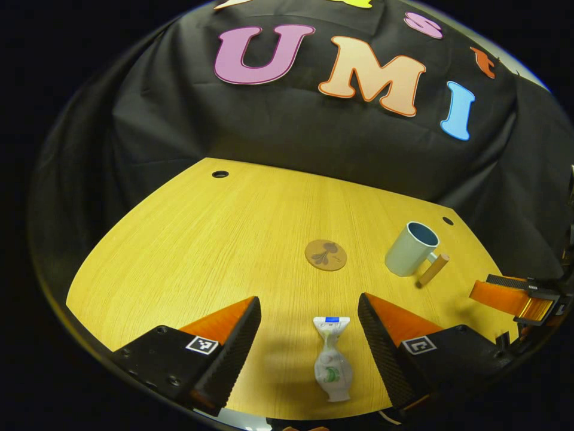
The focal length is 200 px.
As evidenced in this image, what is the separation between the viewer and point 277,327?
0.212 metres

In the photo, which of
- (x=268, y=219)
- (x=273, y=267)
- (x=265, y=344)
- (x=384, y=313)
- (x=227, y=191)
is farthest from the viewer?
(x=227, y=191)

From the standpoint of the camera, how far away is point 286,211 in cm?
44.4

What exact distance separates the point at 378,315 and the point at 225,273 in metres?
0.241

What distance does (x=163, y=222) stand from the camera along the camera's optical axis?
34.9 cm

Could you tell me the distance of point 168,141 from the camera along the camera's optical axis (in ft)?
1.809

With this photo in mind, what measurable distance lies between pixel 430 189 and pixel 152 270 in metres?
0.910

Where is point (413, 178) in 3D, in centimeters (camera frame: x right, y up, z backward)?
(47.8, 16.7, -60.4)

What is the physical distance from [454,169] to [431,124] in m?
0.245

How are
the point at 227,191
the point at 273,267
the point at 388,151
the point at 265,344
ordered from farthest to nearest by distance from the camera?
the point at 388,151, the point at 227,191, the point at 273,267, the point at 265,344

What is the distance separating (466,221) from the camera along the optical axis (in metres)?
0.657

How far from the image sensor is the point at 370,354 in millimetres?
174

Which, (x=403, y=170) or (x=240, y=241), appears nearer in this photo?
(x=240, y=241)

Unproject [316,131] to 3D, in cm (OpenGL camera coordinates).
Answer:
(8.8, 31.1, -56.3)

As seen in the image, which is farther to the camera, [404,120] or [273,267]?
[404,120]

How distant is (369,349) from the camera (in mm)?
182

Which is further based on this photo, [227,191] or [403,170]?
[403,170]

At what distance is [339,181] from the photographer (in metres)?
0.659

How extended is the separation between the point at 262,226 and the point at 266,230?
0.014 m

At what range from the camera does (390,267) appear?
31.7 centimetres

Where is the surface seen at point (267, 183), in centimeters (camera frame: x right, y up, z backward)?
(-5.8, 10.6, -55.4)

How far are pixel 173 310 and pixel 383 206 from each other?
608 millimetres

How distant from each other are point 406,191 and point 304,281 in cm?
61.3
